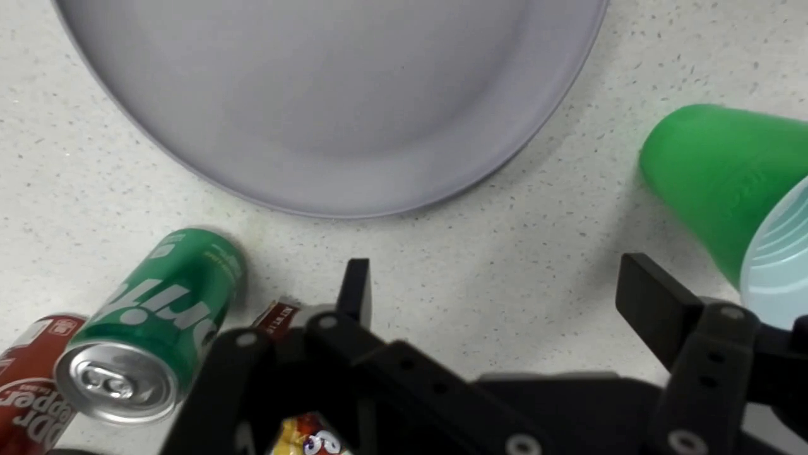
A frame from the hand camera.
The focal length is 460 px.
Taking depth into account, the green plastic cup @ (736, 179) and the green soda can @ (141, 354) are 0.268 m apart.
